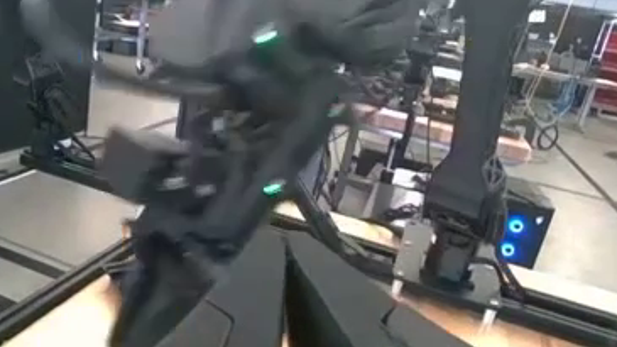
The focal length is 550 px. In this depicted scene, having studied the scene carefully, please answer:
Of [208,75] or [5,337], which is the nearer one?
[208,75]

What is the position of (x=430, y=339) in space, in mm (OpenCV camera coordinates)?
(14, 20, 68)

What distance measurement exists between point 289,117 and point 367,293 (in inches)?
9.24

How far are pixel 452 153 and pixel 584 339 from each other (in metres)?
0.25

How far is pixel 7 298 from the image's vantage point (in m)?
0.47

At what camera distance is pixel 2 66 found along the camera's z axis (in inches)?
104.63

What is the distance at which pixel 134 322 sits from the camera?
0.32 meters

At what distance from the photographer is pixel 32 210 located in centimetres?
226.7

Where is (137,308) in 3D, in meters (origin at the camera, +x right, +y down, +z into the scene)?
(-0.105, 0.083, 0.324)

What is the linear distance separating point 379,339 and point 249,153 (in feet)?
0.79

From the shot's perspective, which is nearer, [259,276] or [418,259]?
[259,276]

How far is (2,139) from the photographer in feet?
9.25

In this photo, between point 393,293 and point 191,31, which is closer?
point 191,31

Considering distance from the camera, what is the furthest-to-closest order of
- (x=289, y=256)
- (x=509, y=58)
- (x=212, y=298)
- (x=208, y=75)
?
(x=509, y=58)
(x=208, y=75)
(x=289, y=256)
(x=212, y=298)

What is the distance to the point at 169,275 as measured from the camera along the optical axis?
31.4cm

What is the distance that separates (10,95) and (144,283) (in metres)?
2.94

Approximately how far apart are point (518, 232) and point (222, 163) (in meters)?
2.50

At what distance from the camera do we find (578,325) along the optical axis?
66.6 cm

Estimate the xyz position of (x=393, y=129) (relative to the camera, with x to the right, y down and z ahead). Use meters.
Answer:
(0.273, -0.148, 1.902)

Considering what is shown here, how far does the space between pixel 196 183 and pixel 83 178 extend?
1.788 ft

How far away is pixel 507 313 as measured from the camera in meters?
0.66

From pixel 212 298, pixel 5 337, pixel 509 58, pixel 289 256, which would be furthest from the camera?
pixel 509 58

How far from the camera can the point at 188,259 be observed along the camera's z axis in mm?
309
